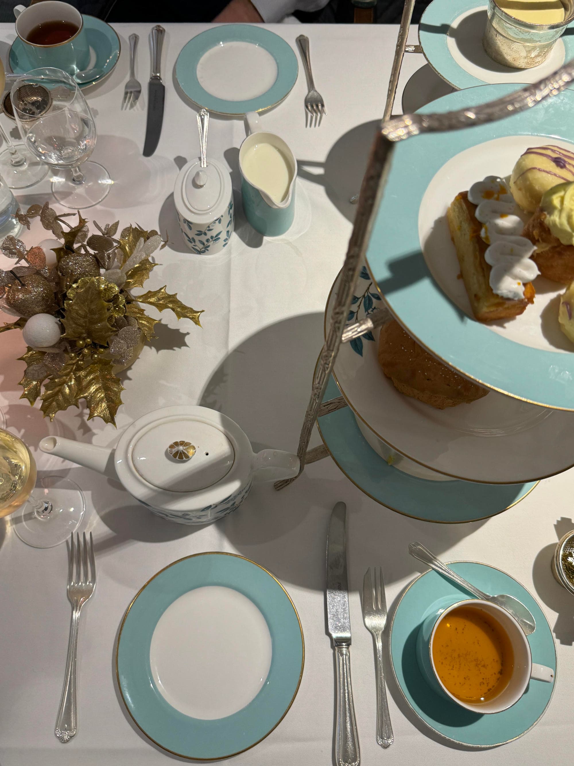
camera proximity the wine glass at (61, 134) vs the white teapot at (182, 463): white teapot
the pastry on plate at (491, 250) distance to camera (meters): 0.42
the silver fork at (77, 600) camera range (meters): 0.58
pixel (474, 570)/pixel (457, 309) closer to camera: pixel (457, 309)
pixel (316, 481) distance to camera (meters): 0.63
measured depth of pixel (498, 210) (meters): 0.43
